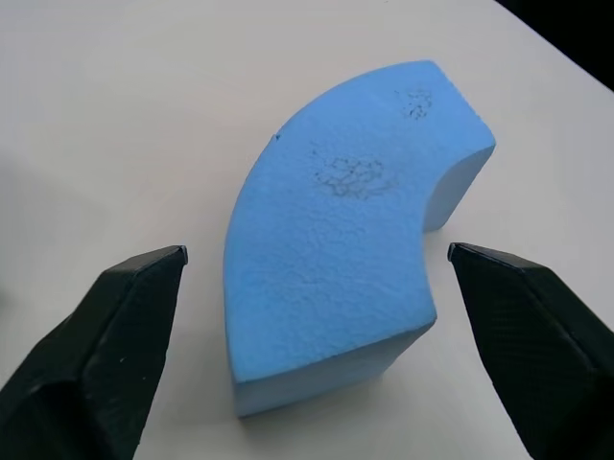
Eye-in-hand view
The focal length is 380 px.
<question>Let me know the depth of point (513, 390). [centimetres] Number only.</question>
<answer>7.2</answer>
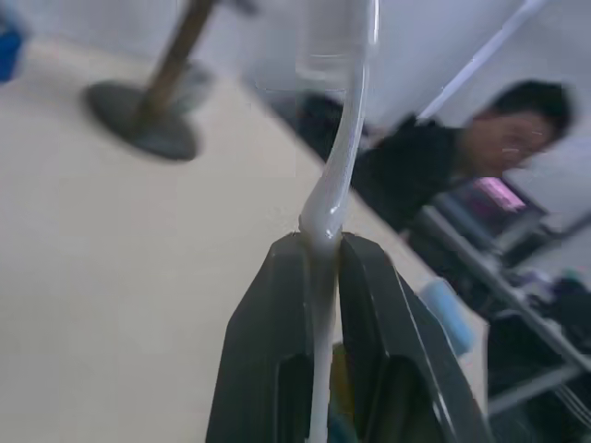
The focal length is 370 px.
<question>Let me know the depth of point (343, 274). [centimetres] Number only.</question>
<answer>8.5</answer>
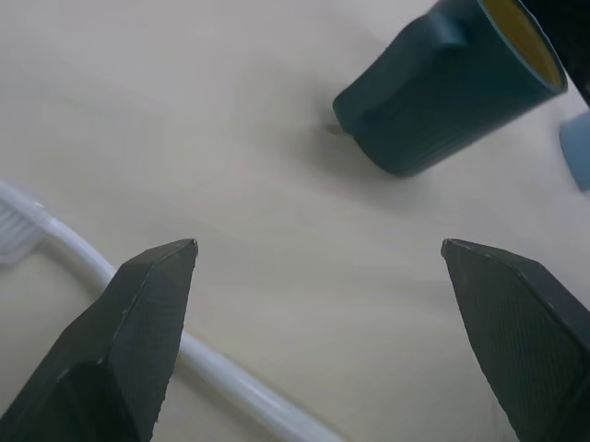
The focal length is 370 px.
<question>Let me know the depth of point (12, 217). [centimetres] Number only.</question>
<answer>11.4</answer>
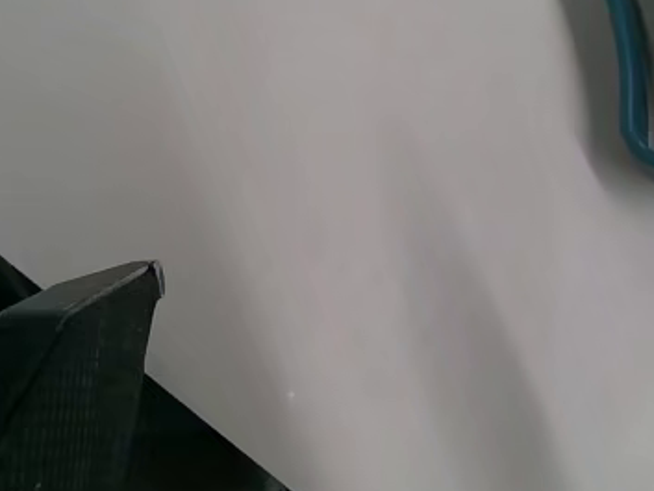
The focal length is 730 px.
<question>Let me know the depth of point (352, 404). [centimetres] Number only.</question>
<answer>17.8</answer>
